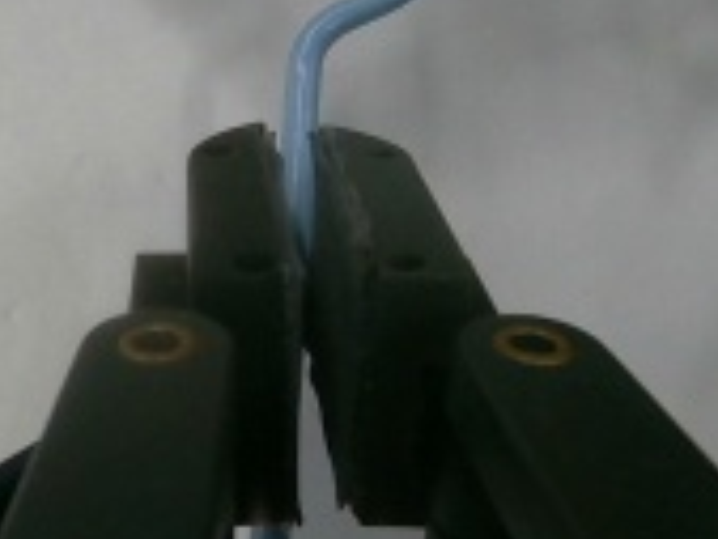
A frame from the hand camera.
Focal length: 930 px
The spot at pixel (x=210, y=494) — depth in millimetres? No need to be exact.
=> 54 mm, roughly.
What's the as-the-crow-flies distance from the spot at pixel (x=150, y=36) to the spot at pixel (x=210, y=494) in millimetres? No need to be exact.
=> Somewhere around 103 mm.
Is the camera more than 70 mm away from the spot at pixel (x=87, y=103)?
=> yep
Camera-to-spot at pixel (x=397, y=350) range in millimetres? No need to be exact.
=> Its depth is about 75 mm.
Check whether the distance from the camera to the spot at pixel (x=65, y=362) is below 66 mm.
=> nope
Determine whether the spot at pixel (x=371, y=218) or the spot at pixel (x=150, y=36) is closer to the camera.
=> the spot at pixel (x=371, y=218)
